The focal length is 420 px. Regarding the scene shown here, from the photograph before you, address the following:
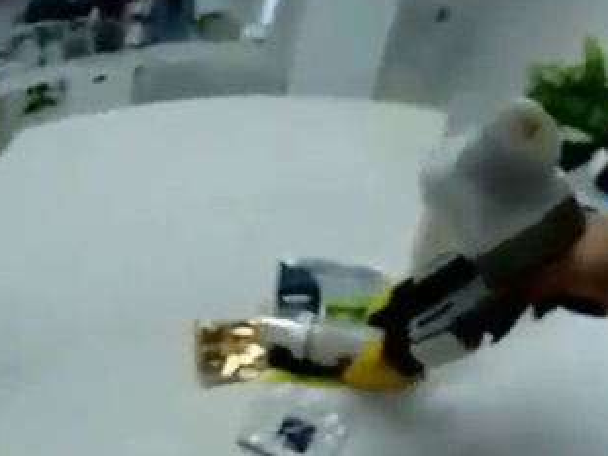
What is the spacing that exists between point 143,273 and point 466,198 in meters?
0.31

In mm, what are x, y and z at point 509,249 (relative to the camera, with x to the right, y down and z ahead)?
(96, 8, 179)

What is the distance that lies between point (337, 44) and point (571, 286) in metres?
2.92

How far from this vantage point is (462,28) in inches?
109.98

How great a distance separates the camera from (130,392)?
0.26 meters

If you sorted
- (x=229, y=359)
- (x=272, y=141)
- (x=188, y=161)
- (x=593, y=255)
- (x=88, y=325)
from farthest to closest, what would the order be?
(x=272, y=141) → (x=188, y=161) → (x=88, y=325) → (x=229, y=359) → (x=593, y=255)

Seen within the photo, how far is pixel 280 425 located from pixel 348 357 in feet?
0.23

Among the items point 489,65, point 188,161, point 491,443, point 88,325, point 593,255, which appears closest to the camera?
point 593,255

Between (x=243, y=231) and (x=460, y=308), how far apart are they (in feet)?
0.98

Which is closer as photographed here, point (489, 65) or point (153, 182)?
point (153, 182)

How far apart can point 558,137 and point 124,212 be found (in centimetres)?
47.4

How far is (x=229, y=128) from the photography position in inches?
33.05

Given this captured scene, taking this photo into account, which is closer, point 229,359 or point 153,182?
point 229,359

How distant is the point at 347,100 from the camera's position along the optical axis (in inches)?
49.10

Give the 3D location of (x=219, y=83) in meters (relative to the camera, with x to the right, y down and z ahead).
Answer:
(-0.286, -0.462, 1.252)

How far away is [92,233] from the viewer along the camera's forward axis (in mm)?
447

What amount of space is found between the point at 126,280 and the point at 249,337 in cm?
14.8

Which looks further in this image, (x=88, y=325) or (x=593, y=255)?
(x=88, y=325)

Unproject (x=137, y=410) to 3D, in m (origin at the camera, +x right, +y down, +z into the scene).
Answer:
(-0.120, 0.111, 0.248)

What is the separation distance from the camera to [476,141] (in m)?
0.17

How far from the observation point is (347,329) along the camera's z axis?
0.29 metres

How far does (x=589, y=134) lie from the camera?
0.81 m

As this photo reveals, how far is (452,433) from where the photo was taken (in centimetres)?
24.1
